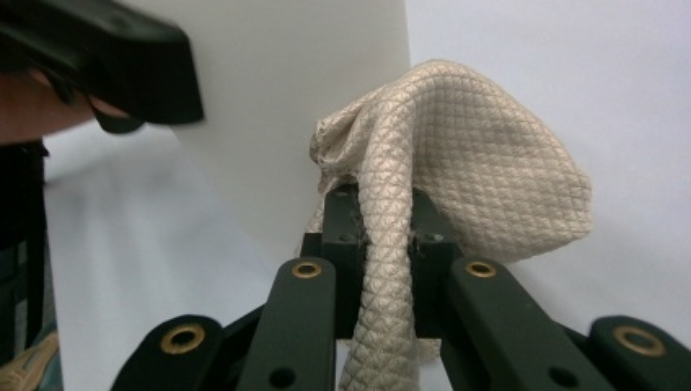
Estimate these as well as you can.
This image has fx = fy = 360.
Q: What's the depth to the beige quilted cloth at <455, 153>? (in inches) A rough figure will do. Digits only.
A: 4
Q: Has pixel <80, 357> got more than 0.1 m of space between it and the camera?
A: Yep
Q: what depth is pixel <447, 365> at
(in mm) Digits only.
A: 71
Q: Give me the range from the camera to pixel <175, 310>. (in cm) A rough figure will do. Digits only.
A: 16
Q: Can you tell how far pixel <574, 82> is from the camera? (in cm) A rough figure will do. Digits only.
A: 20
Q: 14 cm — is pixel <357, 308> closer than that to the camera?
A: Yep
